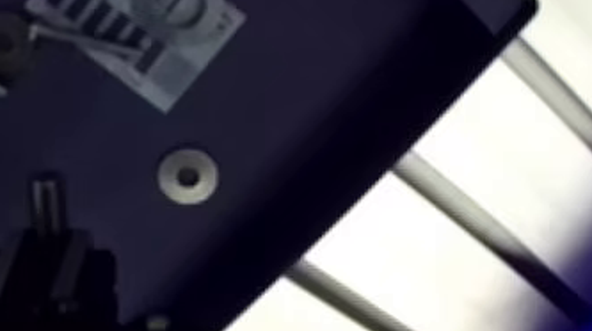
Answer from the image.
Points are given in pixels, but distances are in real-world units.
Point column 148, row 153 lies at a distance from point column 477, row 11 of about 4.0in.
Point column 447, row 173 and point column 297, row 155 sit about 2.0in from each other.
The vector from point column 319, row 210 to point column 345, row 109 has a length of 1.2in.
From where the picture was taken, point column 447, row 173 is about 8.6in away.
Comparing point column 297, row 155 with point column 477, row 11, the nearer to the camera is point column 477, row 11.
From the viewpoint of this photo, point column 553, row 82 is 8.5in away.
